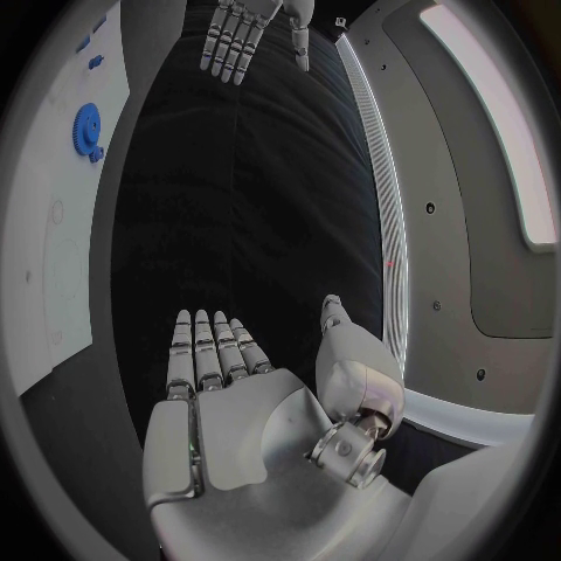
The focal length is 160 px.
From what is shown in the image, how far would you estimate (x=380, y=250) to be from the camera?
120.3cm

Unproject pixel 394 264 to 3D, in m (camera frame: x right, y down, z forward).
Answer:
(1.006, -0.104, 1.122)

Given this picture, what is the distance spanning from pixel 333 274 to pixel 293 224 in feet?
1.104

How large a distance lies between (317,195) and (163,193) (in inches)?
30.54

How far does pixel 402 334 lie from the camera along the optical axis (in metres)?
1.032

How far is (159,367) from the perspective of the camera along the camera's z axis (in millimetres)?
460

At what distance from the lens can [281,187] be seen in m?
0.733

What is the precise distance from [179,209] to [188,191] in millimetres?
72

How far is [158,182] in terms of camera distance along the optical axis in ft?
1.530

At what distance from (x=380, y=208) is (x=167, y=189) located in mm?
1572

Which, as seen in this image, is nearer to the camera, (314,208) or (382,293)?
(314,208)

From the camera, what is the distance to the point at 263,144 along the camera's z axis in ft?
2.255

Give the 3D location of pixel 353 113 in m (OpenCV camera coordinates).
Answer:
(0.815, -1.399, 1.191)

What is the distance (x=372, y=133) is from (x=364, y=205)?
82.5 centimetres

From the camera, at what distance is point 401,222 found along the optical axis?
1.081 m

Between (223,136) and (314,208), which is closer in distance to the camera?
(223,136)

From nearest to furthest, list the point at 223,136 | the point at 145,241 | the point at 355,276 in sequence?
the point at 145,241, the point at 223,136, the point at 355,276

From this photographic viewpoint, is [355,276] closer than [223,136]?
No

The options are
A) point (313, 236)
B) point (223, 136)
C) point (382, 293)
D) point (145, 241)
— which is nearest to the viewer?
point (145, 241)

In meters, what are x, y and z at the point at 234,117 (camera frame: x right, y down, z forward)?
(-0.205, -0.643, 0.609)

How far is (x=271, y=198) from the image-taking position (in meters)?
0.706

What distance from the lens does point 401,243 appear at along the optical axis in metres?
1.081

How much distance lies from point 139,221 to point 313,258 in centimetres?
80.1
